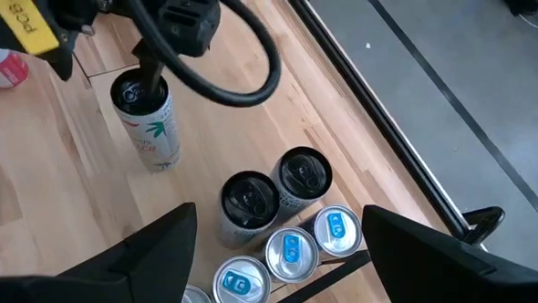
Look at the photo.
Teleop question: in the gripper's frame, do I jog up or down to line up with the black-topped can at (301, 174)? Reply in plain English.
In the gripper frame, the vertical direction toward the black-topped can at (301, 174) is down.

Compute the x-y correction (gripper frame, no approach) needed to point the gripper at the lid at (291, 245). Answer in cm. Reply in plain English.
Aligning the claw with the lid at (291, 245) in the gripper frame takes 2.0 cm to the right and 11.5 cm down.

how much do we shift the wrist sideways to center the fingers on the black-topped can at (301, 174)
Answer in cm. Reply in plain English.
With respect to the gripper tips, the lateral displacement of the black-topped can at (301, 174) is 3.0 cm to the right.

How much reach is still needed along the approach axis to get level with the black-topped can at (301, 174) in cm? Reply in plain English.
The approach-axis offset between the TCP and the black-topped can at (301, 174) is 17.0 cm.

